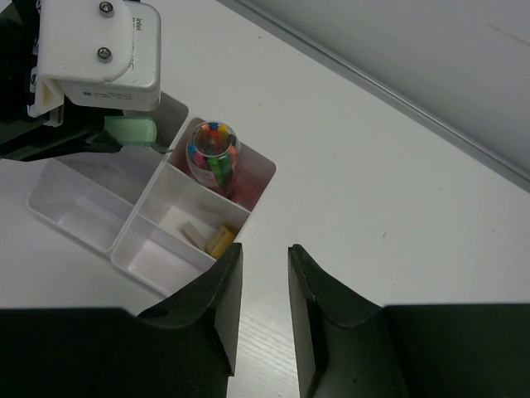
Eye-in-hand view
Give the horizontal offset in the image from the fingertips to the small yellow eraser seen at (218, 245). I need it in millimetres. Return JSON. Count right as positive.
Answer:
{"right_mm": -53}
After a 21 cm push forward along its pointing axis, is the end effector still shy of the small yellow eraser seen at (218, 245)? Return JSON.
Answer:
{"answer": false}
